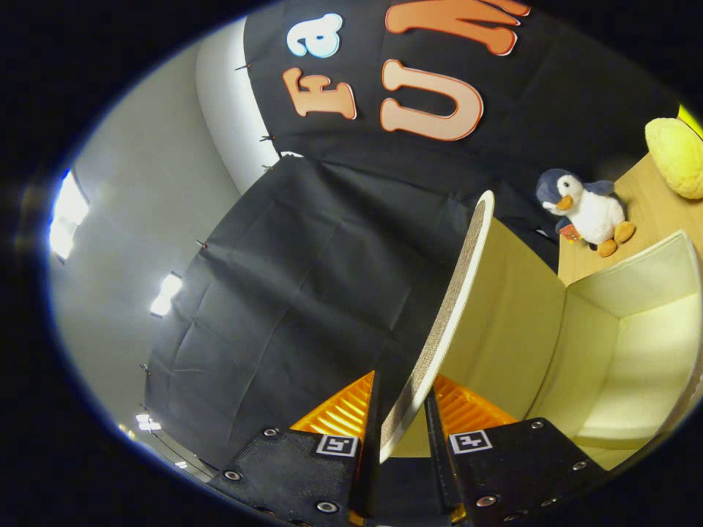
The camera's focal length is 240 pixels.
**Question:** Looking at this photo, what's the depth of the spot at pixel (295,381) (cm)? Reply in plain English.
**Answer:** Roughly 69.2 centimetres from the viewpoint.

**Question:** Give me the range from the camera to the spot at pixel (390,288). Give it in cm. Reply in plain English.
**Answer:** That's 78.2 centimetres.

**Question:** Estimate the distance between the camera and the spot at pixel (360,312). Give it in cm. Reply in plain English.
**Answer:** Estimated at 76.7 centimetres.

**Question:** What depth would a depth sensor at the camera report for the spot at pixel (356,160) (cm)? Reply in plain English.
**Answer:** The spot at pixel (356,160) sits about 94.9 centimetres away.

